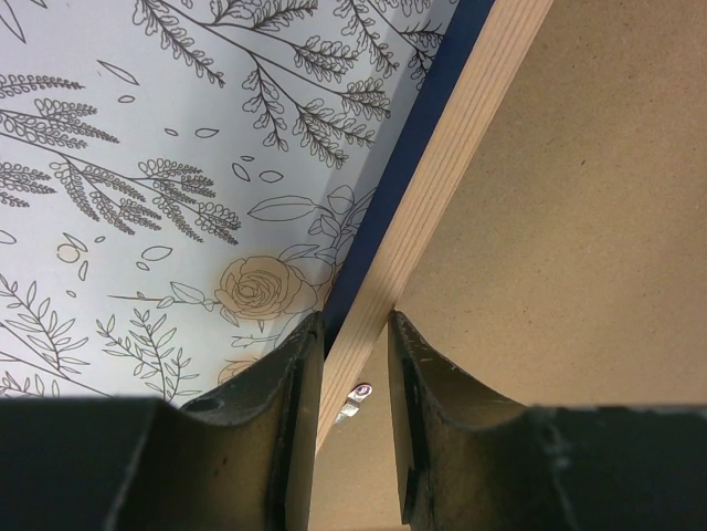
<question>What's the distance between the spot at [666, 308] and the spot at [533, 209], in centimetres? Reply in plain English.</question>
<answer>From the spot at [666, 308] to the spot at [533, 209] it is 11.6 centimetres.</answer>
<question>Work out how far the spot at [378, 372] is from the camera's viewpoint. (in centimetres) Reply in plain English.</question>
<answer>The z-distance from the camera to the spot at [378, 372] is 17.8 centimetres.</answer>
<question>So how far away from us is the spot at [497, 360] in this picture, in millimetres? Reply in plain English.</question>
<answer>In camera coordinates, the spot at [497, 360] has a depth of 196 millimetres.</answer>
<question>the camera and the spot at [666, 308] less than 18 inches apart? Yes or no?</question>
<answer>yes</answer>
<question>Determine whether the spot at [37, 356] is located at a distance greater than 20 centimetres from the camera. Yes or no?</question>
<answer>no</answer>
